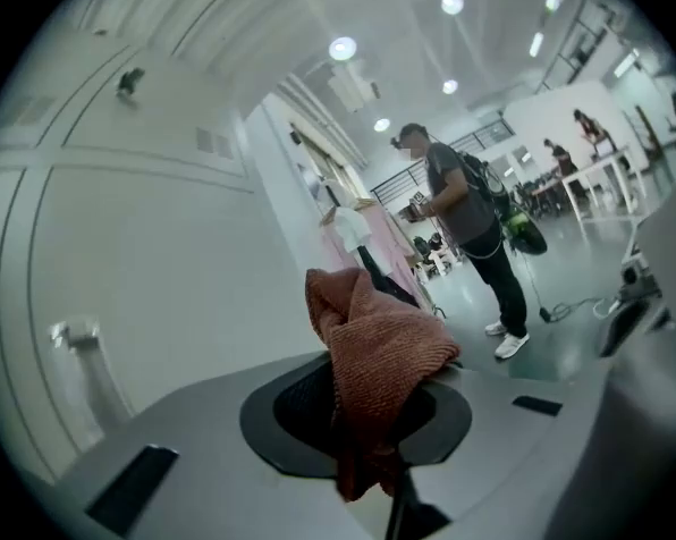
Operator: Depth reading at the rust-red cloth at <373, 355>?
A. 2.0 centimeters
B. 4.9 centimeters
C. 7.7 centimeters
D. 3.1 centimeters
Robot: C
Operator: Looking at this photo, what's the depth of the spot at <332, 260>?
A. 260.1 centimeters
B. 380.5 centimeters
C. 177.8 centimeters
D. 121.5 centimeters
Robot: D
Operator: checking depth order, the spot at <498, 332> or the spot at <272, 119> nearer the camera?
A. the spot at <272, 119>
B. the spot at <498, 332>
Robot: B
